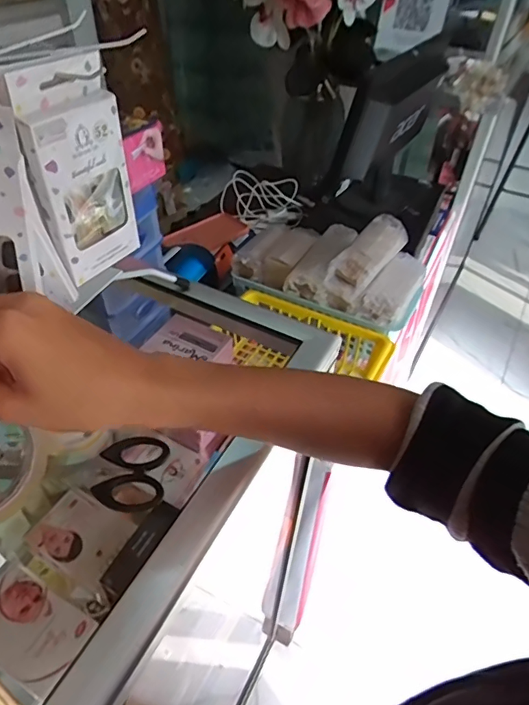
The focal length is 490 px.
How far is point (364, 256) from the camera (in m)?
0.696
